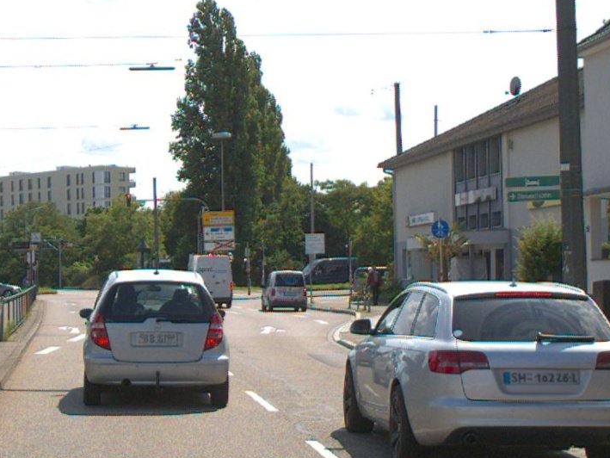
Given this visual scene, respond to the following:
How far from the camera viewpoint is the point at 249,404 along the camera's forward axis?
55.0ft

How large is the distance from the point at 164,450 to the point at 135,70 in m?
39.8

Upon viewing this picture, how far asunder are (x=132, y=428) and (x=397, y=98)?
220 feet

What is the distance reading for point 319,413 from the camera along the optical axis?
15816mm

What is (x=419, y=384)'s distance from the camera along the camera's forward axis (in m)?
10.7

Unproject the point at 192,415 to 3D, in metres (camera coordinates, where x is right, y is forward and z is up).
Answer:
(-1.25, 15.27, -1.96)

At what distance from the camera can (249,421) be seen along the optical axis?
48.4 ft

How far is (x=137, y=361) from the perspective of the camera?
1582 cm

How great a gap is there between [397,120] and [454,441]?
7022 cm

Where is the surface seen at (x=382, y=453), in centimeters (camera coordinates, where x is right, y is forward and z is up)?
(68, 1235, -189)

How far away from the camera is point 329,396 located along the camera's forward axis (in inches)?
718

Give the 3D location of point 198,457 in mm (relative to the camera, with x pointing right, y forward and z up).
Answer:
(-892, 11589, -1831)

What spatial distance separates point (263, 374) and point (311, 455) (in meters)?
10.6

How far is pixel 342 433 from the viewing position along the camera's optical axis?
13.9m

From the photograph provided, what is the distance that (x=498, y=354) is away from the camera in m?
10.1

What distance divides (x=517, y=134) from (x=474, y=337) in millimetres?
45238

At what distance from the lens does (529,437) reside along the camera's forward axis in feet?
32.7

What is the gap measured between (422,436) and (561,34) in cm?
1698
